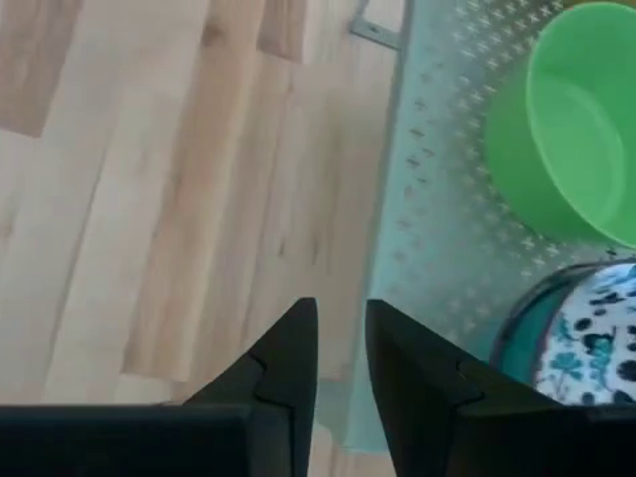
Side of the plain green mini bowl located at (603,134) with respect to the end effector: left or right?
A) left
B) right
B
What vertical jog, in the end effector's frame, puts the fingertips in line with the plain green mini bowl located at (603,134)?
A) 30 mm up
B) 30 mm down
A
